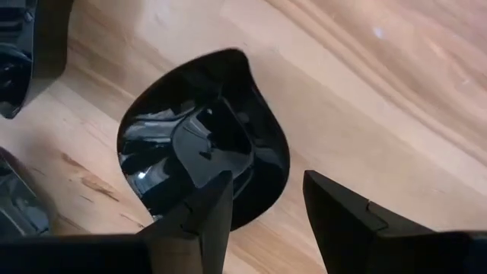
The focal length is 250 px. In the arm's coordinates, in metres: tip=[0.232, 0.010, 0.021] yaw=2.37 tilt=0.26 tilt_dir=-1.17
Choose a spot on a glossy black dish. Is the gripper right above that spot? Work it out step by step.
Glossy black dish: pixel (34, 19)
Going straight down, the gripper lands at: (275, 171)
Gap right in the picture ≈ -0.109 m
Gap up in the picture ≈ 0.068 m
Picture right, in the arm's axes = (cos(yaw), sin(yaw)) = (cos(2.37), sin(2.37)) = (-0.717, 0.697)
Picture up, in the arm's axes = (-sin(yaw), cos(yaw)) = (-0.697, -0.717)
Move = gap right × picture right + gap up × picture up = -0.109 × (-0.717, 0.697) + 0.068 × (-0.697, -0.717) = (0.031, -0.125) m
New position = tip + move = (0.232, 0.010) + (0.031, -0.125) = (0.263, -0.115) m
Length of the move = √(0.031² + (-0.125)²) = 0.129 m
Lined up (within 0.02 m)? 0.129 ≥ 0.02, so no
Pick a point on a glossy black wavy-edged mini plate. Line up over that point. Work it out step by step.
Glossy black wavy-edged mini plate: pixel (200, 129)
Going straight down, the gripper lands at: (275, 171)
Gap right in the picture ≈ -0.035 m
Gap up in the picture ≈ 0.019 m
Picture right, in the arm's axes = (cos(yaw), sin(yaw)) = (cos(2.37), sin(2.37)) = (-0.717, 0.697)
Picture up, in the arm's axes = (-sin(yaw), cos(yaw)) = (-0.697, -0.717)
Move = gap right × picture right + gap up × picture up = -0.035 × (-0.717, 0.697) + 0.019 × (-0.697, -0.717) = (0.012, -0.038) m
New position = tip + move = (0.232, 0.010) + (0.012, -0.038) = (0.244, -0.028) m
Length of the move = √(0.012² + (-0.038)²) = 0.040 m
Lined up before moving (within 0.02 m)? 0.040 ≥ 0.02, so no
